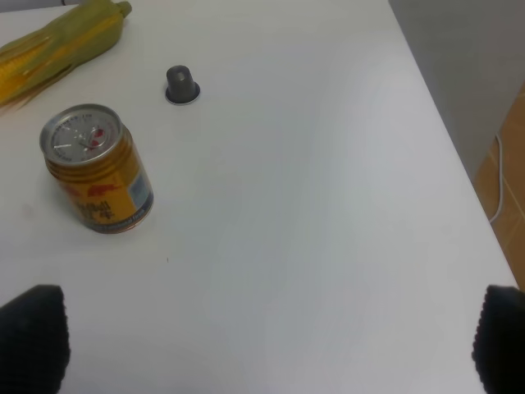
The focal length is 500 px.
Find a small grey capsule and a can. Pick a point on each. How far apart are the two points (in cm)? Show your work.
Small grey capsule: at (181, 85), depth ~ 50.7 cm
Can: at (97, 169), depth ~ 36.3 cm
Gap in the image plane ~ 10.0 cm
Depth gap = 50.7 - 36.3 = 14.4 cm
Distance = sqrt(gap in the image plane**2 + depth gap**2) = sqrt(10.0**2 + 14.4**2) = 17.5 cm
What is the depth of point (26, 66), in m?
0.509
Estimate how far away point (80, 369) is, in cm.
35.8
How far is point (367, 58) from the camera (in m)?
0.562
